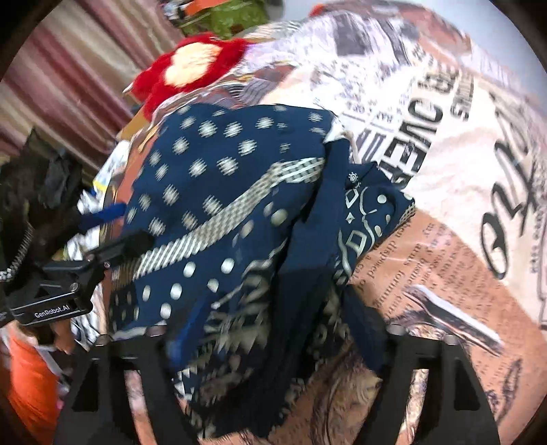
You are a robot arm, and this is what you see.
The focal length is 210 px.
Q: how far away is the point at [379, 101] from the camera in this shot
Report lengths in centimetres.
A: 18.9 centimeters
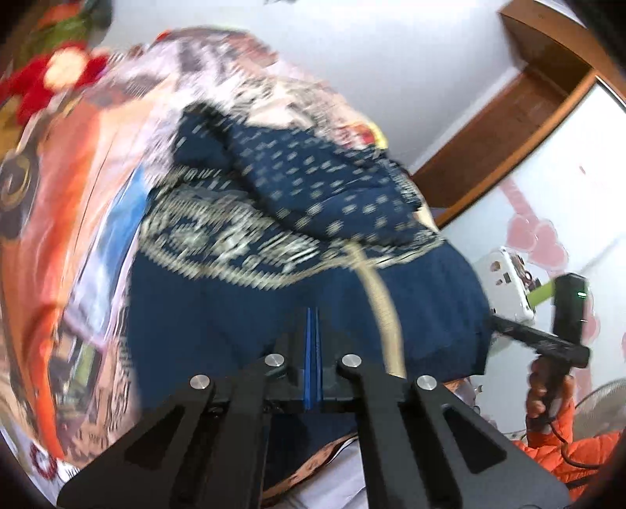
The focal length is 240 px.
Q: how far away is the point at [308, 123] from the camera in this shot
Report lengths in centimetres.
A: 45.0 centimeters
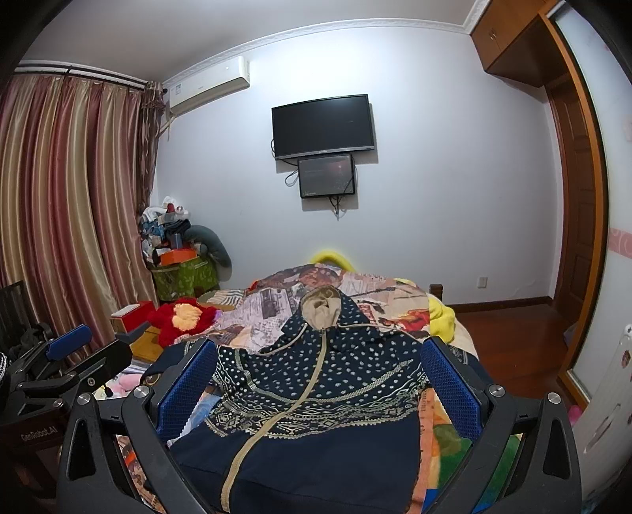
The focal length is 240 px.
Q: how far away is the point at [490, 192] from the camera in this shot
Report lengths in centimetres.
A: 145.4 centimeters
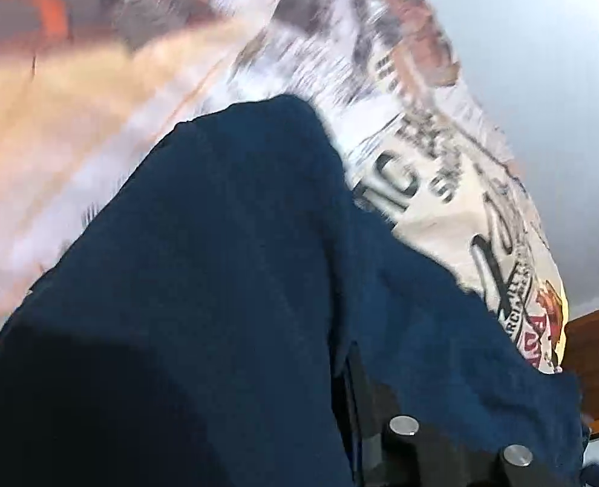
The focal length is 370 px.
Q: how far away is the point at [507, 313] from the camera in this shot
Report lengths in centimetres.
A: 31.4 centimeters
